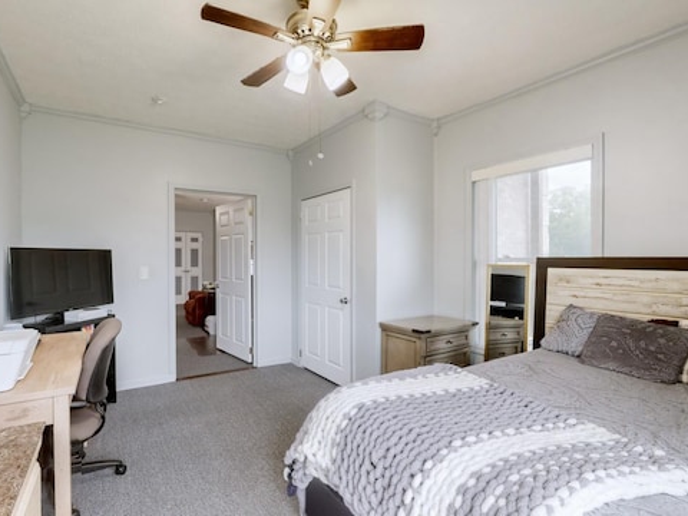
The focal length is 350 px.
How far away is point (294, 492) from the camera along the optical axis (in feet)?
5.63

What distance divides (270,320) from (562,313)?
2.87 metres

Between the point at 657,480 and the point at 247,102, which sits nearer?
the point at 657,480

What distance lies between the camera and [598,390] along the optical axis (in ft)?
5.93

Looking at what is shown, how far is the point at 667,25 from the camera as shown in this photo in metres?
2.29

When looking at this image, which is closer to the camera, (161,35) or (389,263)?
(161,35)

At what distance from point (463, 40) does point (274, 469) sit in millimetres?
2933

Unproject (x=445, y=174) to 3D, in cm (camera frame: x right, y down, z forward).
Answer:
(94, -81, 355)

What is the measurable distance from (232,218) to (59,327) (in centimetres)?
244

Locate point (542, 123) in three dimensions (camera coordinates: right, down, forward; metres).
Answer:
(1.48, -1.02, 2.89)

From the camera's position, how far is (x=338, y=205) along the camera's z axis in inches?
143

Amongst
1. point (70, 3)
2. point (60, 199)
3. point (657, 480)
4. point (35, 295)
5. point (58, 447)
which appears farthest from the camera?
point (60, 199)

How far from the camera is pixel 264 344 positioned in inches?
163

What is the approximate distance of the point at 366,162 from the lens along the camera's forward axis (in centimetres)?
329

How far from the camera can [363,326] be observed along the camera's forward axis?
336cm

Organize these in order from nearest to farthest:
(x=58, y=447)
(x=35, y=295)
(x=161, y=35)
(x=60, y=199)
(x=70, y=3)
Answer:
(x=58, y=447), (x=70, y=3), (x=161, y=35), (x=35, y=295), (x=60, y=199)

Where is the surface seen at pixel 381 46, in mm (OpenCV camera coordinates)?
(180, -1087, 1846)

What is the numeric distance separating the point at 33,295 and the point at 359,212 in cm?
274

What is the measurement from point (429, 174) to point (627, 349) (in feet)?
6.91

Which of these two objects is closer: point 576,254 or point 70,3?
point 70,3

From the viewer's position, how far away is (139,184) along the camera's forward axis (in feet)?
11.0

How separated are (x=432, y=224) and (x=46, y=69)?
3.43 metres

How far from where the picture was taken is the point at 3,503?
65 centimetres
